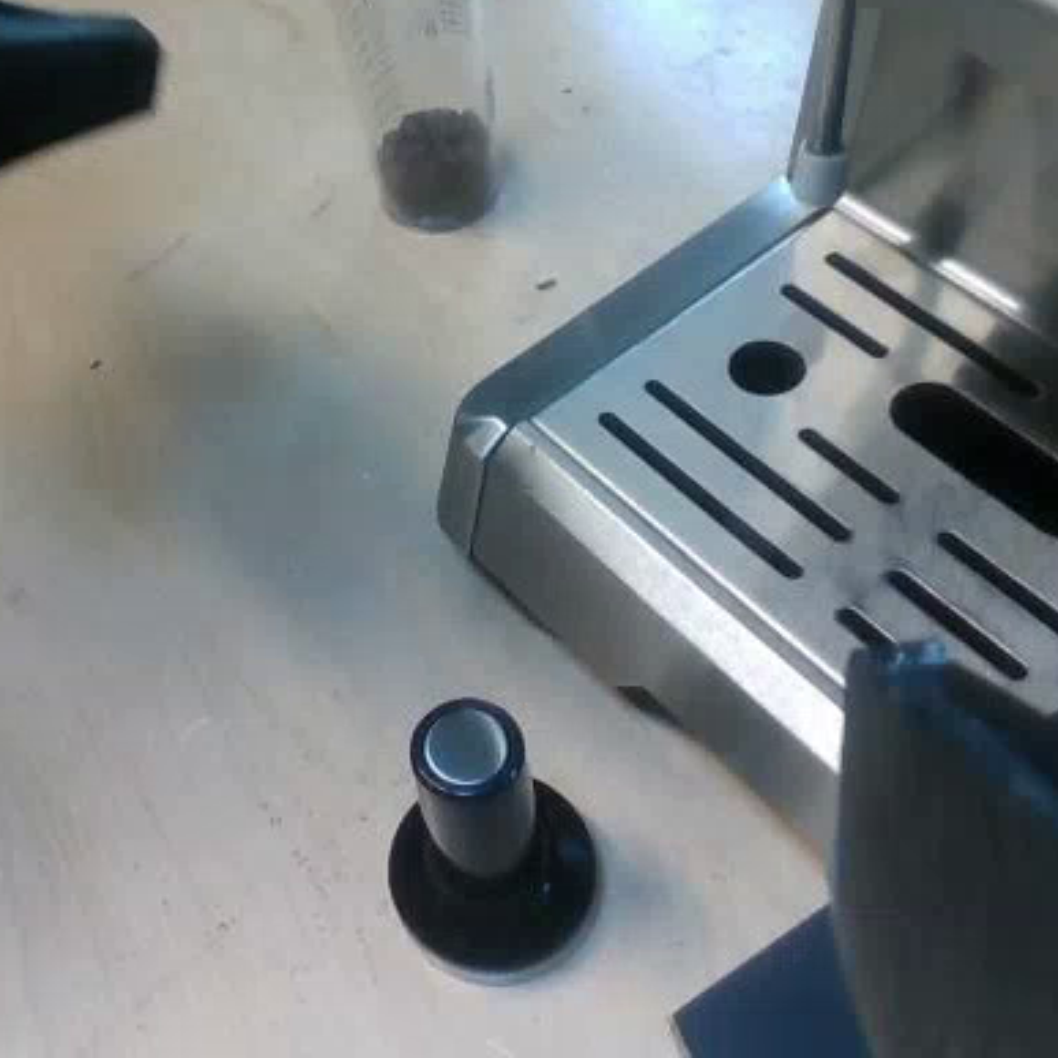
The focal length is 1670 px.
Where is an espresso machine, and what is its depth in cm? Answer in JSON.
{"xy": [854, 427], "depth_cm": 40.6}
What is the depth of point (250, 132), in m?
0.60
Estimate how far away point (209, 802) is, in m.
0.43
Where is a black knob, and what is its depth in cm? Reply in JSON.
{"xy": [490, 854], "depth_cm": 37.1}
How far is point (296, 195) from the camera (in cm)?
57.7
